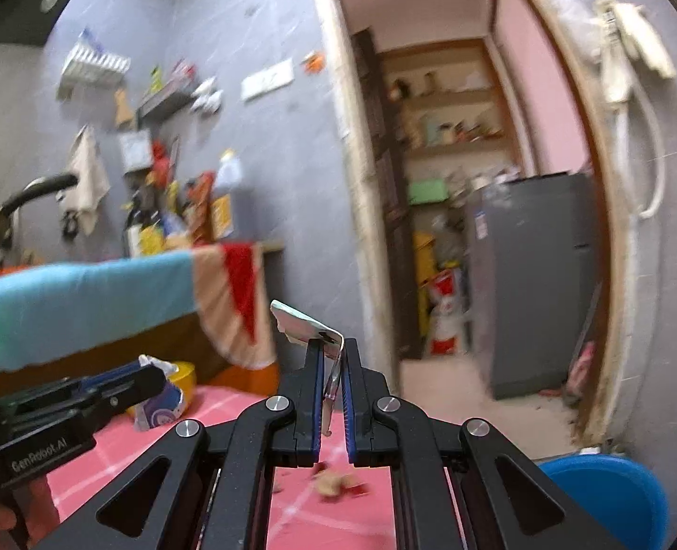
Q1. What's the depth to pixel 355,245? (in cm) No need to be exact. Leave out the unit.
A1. 71

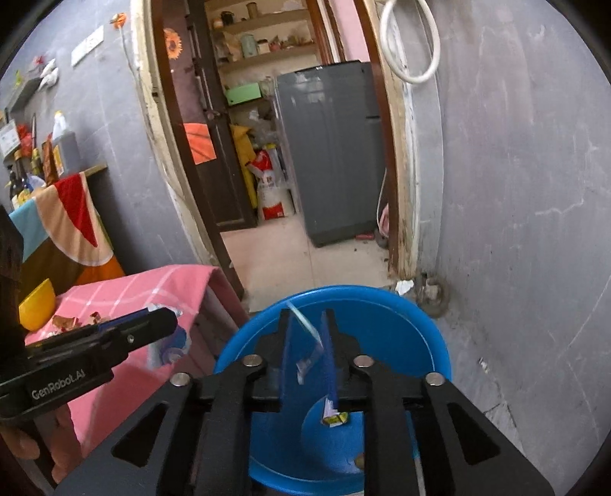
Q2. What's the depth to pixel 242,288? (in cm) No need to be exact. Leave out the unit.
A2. 102

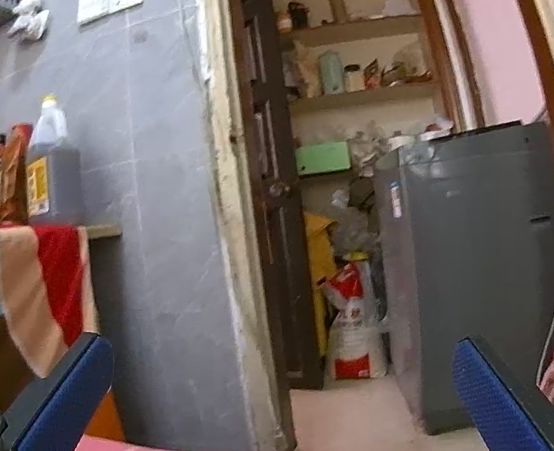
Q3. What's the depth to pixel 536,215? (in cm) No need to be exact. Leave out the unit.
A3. 96

